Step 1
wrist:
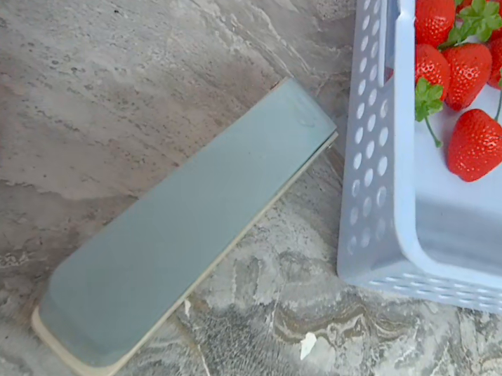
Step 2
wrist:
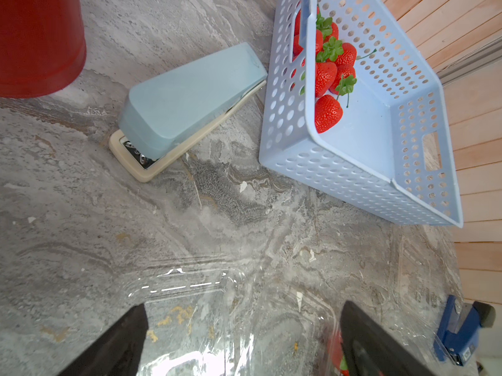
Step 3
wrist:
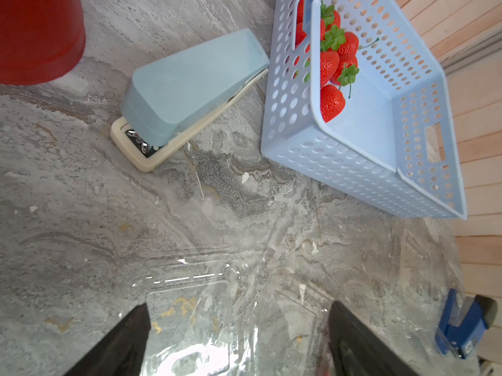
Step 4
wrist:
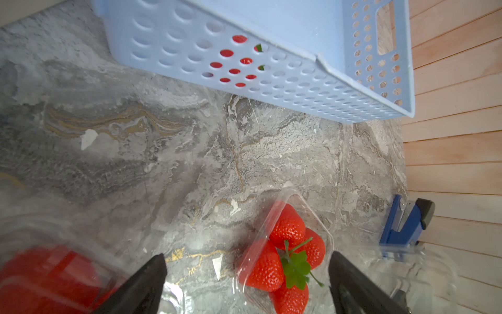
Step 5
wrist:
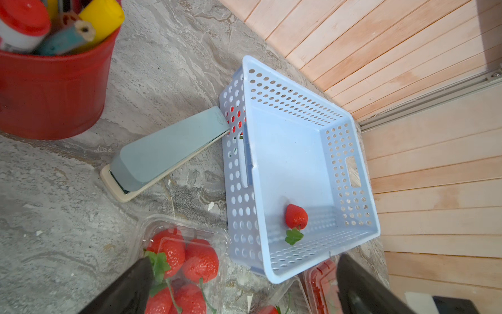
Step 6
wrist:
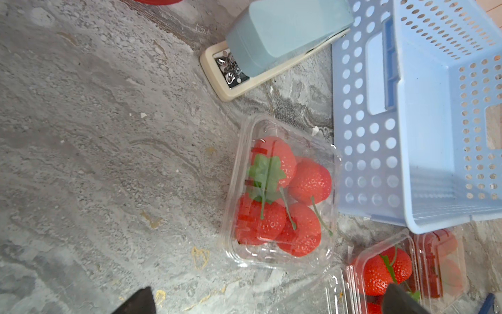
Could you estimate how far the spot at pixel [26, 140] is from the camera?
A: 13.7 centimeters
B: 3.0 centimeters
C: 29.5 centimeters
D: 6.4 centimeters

A

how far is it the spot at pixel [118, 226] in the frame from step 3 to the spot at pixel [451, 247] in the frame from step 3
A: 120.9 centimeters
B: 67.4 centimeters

B

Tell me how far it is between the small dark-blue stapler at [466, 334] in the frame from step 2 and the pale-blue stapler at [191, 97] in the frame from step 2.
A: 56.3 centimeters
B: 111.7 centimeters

A

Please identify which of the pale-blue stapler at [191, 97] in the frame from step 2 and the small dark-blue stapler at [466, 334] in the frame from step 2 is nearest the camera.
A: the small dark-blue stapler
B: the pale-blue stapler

B

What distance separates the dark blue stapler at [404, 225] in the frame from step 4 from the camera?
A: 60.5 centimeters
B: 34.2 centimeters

B

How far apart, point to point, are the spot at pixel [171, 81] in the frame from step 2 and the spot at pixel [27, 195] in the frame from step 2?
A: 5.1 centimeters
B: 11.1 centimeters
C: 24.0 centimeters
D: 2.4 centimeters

B

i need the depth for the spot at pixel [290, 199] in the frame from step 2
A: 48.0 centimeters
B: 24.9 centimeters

B

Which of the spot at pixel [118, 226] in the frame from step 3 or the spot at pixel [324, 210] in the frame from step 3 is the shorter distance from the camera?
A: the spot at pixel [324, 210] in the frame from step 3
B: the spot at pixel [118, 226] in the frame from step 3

B

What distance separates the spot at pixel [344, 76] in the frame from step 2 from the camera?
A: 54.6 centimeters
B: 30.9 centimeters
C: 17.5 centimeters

B

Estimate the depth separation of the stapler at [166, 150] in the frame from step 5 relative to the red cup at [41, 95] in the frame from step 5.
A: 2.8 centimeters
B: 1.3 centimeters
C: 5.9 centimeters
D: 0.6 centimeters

C

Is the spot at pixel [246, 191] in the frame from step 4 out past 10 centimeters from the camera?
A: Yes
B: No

A

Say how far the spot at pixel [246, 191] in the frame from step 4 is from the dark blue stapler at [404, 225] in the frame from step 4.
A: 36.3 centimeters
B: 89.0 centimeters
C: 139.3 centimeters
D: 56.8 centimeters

A

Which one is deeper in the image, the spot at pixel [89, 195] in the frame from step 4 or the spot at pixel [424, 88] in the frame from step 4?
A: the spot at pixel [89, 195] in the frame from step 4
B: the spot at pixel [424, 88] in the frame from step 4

B

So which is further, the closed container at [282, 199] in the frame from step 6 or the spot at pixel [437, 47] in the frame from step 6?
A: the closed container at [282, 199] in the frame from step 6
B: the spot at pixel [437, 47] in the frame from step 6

B

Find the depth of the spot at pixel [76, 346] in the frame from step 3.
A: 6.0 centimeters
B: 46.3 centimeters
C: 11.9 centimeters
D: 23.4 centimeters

C

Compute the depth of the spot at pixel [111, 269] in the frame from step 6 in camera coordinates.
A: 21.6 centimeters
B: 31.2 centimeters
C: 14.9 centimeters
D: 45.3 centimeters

C

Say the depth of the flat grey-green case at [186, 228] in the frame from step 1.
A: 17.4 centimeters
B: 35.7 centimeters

A

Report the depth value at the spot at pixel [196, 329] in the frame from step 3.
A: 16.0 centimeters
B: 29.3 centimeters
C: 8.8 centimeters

A

